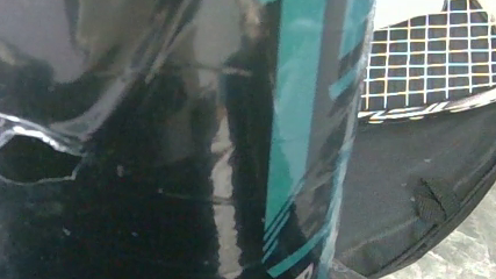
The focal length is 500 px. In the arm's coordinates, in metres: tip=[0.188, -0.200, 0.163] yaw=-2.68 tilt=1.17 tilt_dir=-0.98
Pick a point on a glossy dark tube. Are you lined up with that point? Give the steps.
Glossy dark tube: pixel (129, 34)
Spot straight below the gripper: (171, 235)
Offset right in the image ≈ 0.029 m (as if seen from straight overhead; perspective puts the point's pixel left of the landing spot)
Offset up in the image ≈ 0.006 m
Image right, in the arm's axes = (cos(yaw), sin(yaw)) = (cos(-2.68), sin(-2.68)) = (-0.895, -0.445)
Image up, in the arm's axes = (-sin(yaw), cos(yaw)) = (0.445, -0.895)
Move = offset right × image right + offset up × image up = 0.029 × (-0.895, -0.445) + 0.006 × (0.445, -0.895) = (-0.023, -0.018) m
Target = tip + move = (0.188, -0.200) + (-0.023, -0.018) = (0.165, -0.218) m
Distance to move = √((-0.023)² + (-0.018)²) = 0.029 m
Lined up (within 0.02 m)? 0.029 ≥ 0.02, so no
